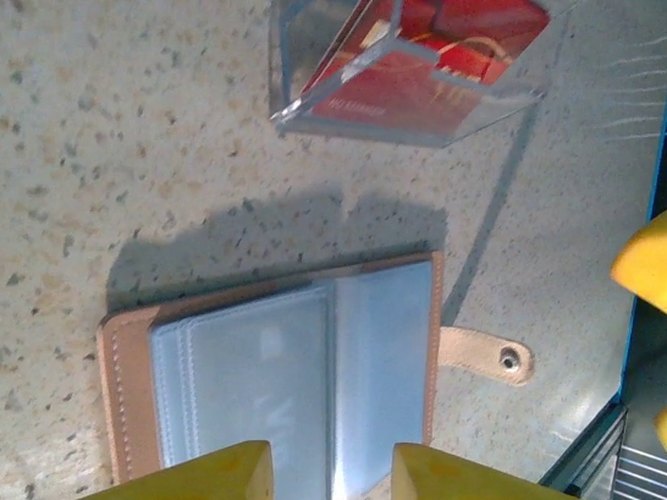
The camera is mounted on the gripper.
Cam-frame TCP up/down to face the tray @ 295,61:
up
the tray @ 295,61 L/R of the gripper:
left
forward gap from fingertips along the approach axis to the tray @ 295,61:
95 mm
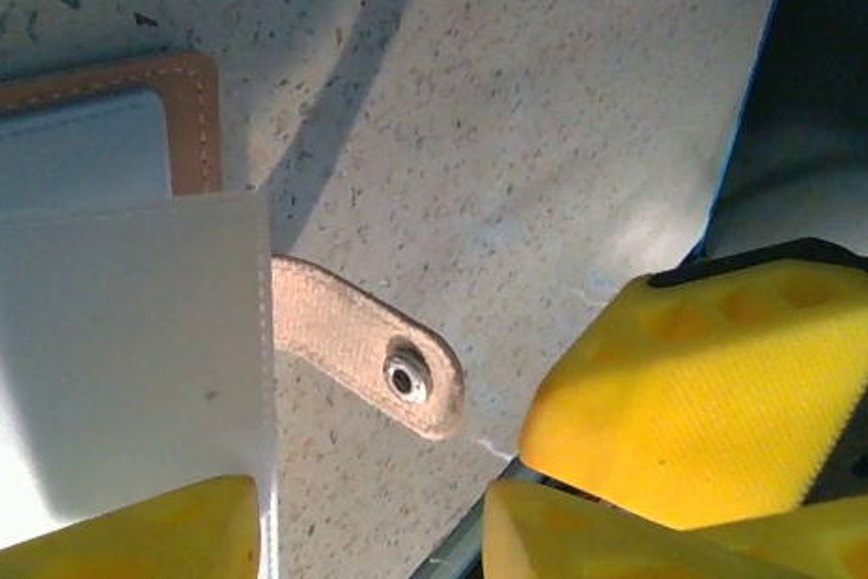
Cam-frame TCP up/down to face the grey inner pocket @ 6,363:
up
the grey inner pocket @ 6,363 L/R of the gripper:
left
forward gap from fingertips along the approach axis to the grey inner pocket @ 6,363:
13 mm
